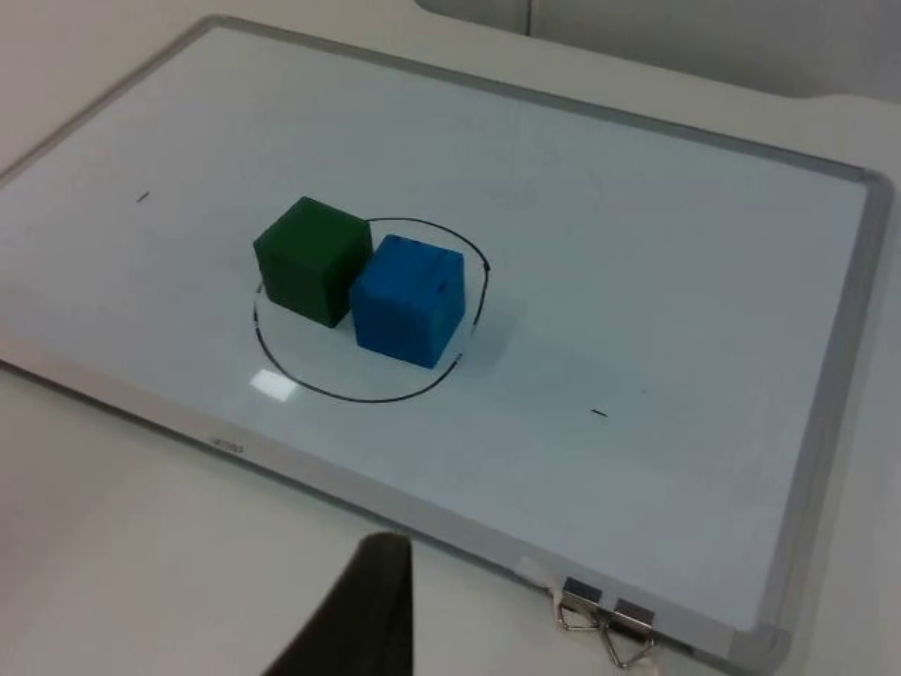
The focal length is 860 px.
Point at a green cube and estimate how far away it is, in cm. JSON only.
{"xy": [314, 249], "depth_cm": 49.4}
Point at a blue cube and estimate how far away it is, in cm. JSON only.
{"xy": [408, 296], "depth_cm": 46.2}
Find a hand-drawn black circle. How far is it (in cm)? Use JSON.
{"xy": [486, 266], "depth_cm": 55.3}
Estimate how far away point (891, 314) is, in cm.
52.3
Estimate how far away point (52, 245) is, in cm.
57.9
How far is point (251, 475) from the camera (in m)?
0.458
